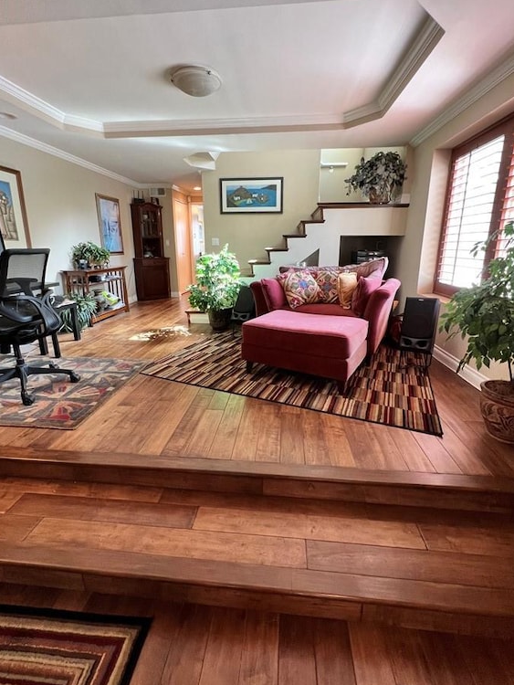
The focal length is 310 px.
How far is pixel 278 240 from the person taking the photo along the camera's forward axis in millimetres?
5180

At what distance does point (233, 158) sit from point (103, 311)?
316 cm

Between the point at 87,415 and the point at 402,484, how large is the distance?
1.87 m

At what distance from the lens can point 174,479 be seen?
1.59 metres

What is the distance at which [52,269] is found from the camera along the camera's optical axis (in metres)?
4.08

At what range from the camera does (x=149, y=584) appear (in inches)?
48.4

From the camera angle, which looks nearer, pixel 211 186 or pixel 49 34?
pixel 49 34

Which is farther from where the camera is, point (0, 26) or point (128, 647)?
point (0, 26)

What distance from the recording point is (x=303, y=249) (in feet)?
13.5

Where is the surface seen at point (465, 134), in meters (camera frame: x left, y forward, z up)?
(-1.81, 2.60, 1.82)

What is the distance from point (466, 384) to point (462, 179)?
6.34ft

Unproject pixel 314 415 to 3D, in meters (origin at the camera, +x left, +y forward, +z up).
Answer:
(-0.37, 2.03, -0.46)

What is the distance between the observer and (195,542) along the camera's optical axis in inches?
52.7

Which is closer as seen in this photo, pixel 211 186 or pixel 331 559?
pixel 331 559

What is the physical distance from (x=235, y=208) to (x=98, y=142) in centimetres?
213

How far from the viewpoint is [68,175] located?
13.9 feet

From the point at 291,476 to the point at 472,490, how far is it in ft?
2.65

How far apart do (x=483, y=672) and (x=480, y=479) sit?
0.68m

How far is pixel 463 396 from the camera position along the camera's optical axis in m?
2.28

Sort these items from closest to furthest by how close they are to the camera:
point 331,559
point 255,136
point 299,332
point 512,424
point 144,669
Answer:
1. point 144,669
2. point 331,559
3. point 512,424
4. point 299,332
5. point 255,136

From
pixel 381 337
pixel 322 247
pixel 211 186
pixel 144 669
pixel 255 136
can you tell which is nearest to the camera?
pixel 144 669

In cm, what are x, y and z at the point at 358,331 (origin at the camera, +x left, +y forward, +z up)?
(-76, 233, 9)

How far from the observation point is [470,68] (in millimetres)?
2005
